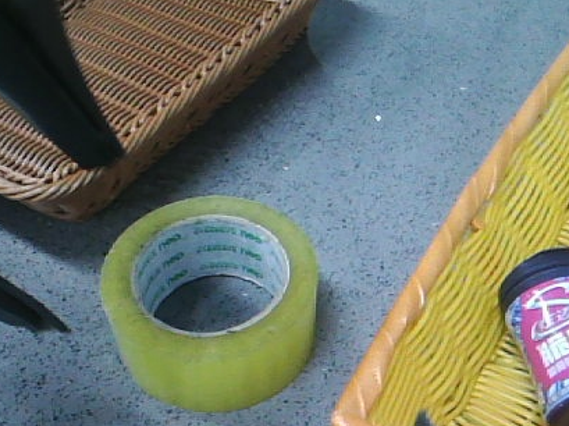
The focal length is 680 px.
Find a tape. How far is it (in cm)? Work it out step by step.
Location: (196, 237)
Opposite edges: (210, 196), (210, 409)
Span in pixels = 409 - 196 = 213 px
Real span ≈ 11.8 cm
Distance = focal length × real span / span in pixels = 680 × 11.8 / 213 = 37.7 cm
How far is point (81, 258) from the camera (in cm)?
42.1
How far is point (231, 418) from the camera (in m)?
0.350
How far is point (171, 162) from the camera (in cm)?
47.2
